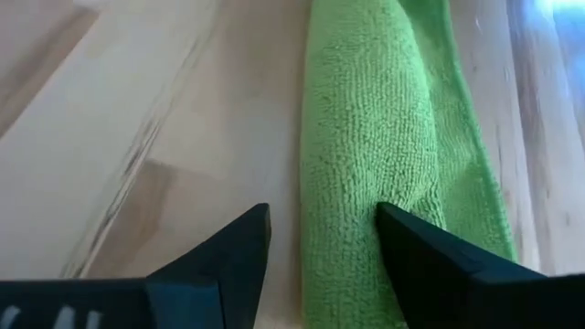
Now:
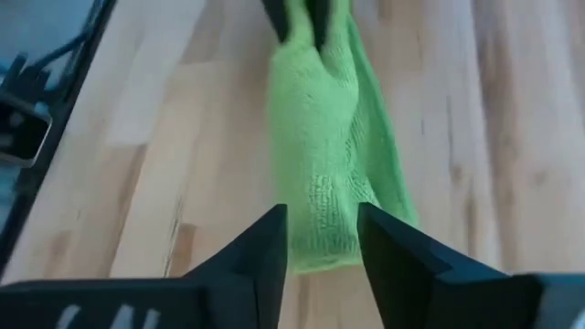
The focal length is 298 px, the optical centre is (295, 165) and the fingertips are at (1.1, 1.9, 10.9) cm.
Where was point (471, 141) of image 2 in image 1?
[517, 171]
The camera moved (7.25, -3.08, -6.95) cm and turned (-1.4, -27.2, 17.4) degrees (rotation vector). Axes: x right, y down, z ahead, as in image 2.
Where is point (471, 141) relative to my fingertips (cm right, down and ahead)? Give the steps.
Same point in image 1: (517, 171)
Lens distortion: small
Without the rotation = (517, 171) rotated by (1.4, 27.2, -17.4) degrees = (880, 11)
Shift in x = 880 - 471 = 409 px
Pixels from centre = 880 - 295 = 585 px
Depth = (focal length * move right - pixels from centre * move ahead) / shift = (298 * 7.25 - 585 * (-6.95)) / 409 = (2160.5 - (-4065.75)) / 409 = 6226.25 / 409 = 15.2 cm
Right of the camera = (x - centre x) * depth / focal length = (471 - 295) * 15.2 / 298 = 9.0 cm
Down from the camera = (y - centre y) * depth / focal length = (141 - 165) * 15.2 / 298 = -1.2 cm
Offset = (right, down, depth) - fingertips = (9.0, -1.2, 15.2) - (1.1, 1.9, 10.9) = (7.9, -3.1, 4.3) cm
Is that point where the fingertips would close? no
